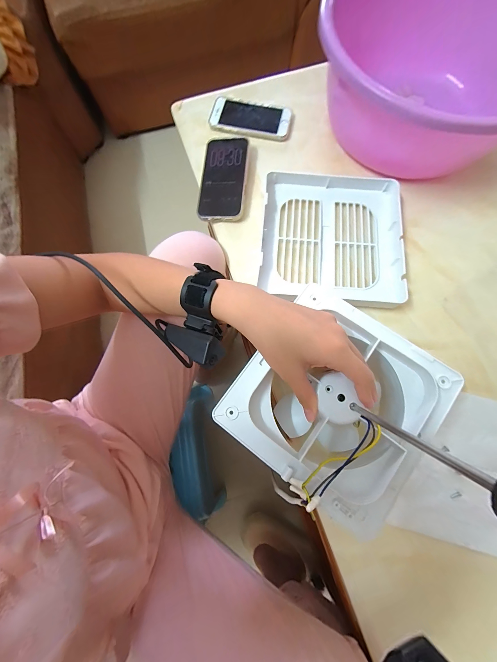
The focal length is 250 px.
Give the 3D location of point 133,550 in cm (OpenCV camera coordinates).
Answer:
(-14.0, 26.8, 30.2)

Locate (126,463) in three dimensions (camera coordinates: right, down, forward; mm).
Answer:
(-182, 197, 369)

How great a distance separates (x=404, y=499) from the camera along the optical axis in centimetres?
29.1

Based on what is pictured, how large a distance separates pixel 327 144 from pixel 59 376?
82.1cm

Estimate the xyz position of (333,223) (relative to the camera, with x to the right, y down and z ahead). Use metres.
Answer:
(0.132, -0.167, 0.383)

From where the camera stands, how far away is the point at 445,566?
27.9 cm

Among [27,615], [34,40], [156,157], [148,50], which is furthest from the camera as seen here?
[156,157]

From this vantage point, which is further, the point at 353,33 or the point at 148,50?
the point at 148,50

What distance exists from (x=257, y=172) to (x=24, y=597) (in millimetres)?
534

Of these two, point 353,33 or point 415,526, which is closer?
point 415,526

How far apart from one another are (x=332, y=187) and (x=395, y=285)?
7.31 inches

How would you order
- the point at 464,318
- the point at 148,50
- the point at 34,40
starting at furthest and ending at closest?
1. the point at 148,50
2. the point at 34,40
3. the point at 464,318

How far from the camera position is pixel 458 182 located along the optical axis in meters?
0.390

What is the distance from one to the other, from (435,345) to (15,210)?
81.3 cm

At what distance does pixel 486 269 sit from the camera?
36.6cm

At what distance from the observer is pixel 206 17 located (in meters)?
0.715

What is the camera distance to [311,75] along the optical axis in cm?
47.0

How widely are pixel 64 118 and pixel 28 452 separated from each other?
0.989m

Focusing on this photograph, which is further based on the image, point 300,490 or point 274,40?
point 274,40

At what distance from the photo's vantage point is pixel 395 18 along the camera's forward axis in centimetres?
37.6

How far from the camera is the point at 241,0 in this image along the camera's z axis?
718mm

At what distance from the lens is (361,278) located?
1.165ft

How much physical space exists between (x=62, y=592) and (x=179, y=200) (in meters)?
1.295
